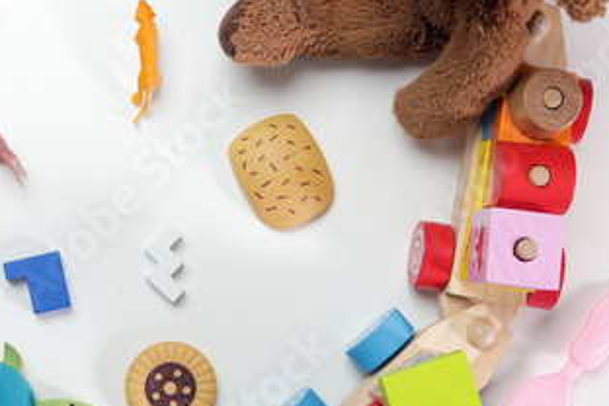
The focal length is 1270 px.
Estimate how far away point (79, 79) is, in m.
0.72
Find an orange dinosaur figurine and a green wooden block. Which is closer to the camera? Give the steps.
Orange dinosaur figurine: pixel (147, 57), depth ≈ 70.3 cm
Green wooden block: pixel (434, 405), depth ≈ 63.0 cm
Depths: 63.0 < 70.3
Closer to the camera: green wooden block
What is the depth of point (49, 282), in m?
0.70
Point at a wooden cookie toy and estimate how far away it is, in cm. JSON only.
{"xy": [282, 172], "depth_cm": 69.7}
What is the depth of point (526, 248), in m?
0.64
